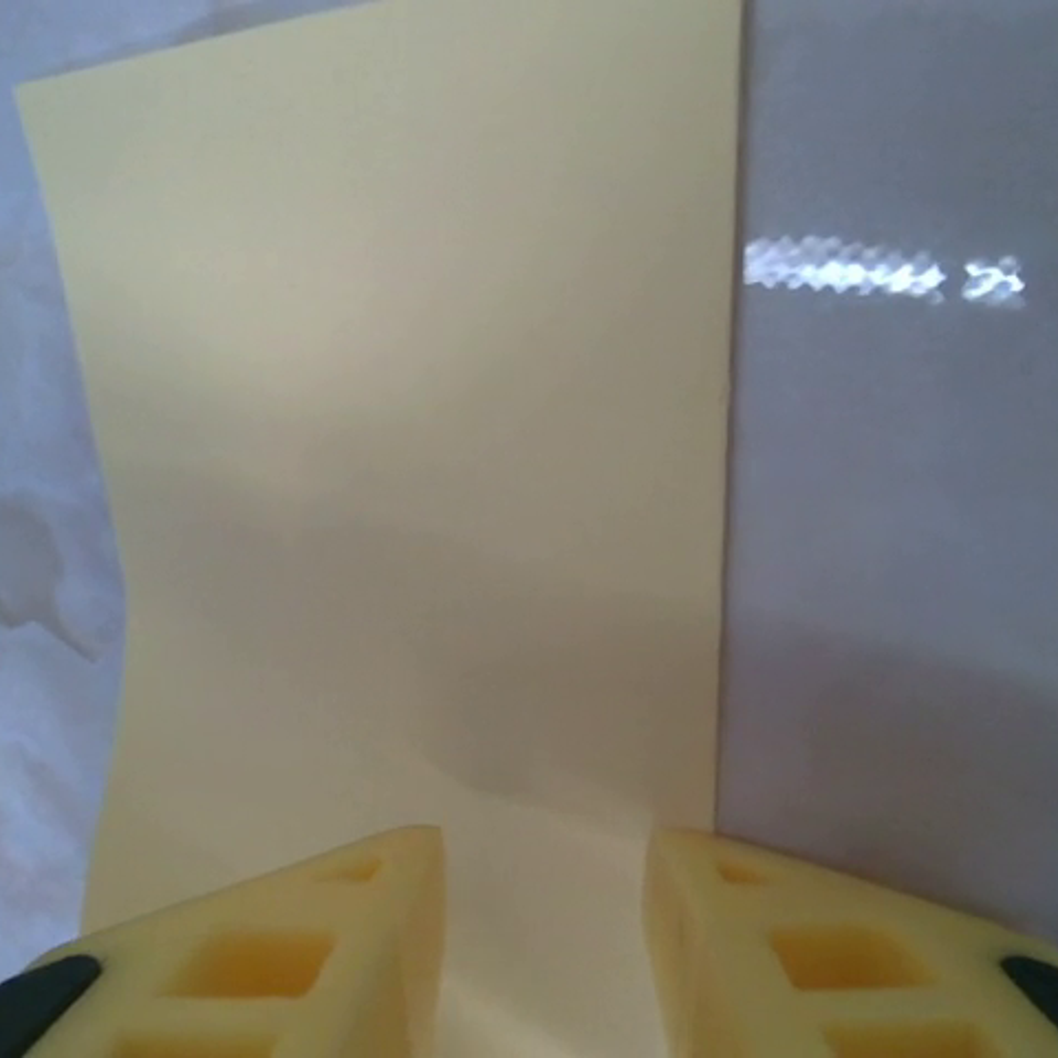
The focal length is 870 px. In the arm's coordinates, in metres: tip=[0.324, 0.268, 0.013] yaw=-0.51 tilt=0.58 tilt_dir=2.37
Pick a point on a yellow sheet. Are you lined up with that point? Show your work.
Yellow sheet: at (400, 254)
Going straight down, the gripper lands at: (579, 840)
Offset right in the picture ≈ -0.020 m
Offset up in the picture ≈ 0.063 m
Picture right, in the arm's axes = (cos(yaw), sin(yaw)) = (cos(-0.51), sin(-0.51)) = (0.873, -0.488)
Picture up, in the arm's axes = (-sin(yaw), cos(yaw)) = (0.488, 0.873)
Move = offset right × picture right + offset up × picture up = -0.020 × (0.873, -0.488) + 0.063 × (0.488, 0.873) = (0.013, 0.065) m
New position = tip + move = (0.324, 0.268) + (0.013, 0.065) = (0.337, 0.333) m
Distance to move = √(0.013² + 0.065²) = 0.066 m
Lined up (within 0.02 m)? 0.066 ≥ 0.02, so no
